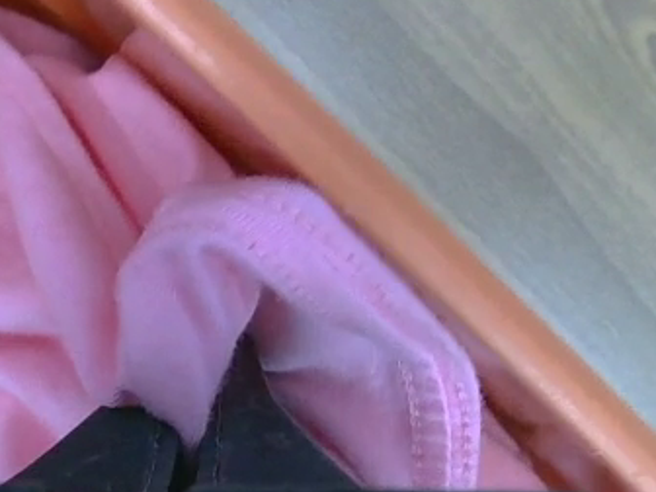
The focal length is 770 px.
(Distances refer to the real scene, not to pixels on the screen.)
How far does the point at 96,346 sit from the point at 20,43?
70 millimetres

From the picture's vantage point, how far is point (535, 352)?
10.0cm

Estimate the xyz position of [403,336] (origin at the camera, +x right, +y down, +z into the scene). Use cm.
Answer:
(1.0, 1.2, 10.6)

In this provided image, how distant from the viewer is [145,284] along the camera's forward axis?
0.333 feet

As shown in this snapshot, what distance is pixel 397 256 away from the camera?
0.328 feet

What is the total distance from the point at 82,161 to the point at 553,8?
19.3cm

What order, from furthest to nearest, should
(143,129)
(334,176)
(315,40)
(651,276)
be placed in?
(651,276) → (315,40) → (143,129) → (334,176)

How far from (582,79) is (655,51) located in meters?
0.027

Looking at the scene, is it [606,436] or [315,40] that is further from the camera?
[315,40]

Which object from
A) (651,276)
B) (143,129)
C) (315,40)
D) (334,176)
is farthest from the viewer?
(651,276)

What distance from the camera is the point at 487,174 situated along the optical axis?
10.77 inches

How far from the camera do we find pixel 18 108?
13.6cm

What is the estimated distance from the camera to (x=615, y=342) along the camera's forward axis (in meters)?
0.287

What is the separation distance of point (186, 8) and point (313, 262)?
3.5 cm

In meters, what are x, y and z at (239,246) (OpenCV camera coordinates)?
(-0.012, 0.000, 0.099)

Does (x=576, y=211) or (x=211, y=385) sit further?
(x=576, y=211)

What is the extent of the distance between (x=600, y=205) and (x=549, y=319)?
4.3 centimetres

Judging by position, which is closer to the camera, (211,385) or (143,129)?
(211,385)

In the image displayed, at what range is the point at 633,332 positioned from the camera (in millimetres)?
288

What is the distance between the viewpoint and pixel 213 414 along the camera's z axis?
0.098m

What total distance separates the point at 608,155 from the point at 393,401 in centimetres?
19.4

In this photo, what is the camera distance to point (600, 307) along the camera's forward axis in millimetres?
285

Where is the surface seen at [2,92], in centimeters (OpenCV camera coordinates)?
(-6.1, -2.9, 13.7)
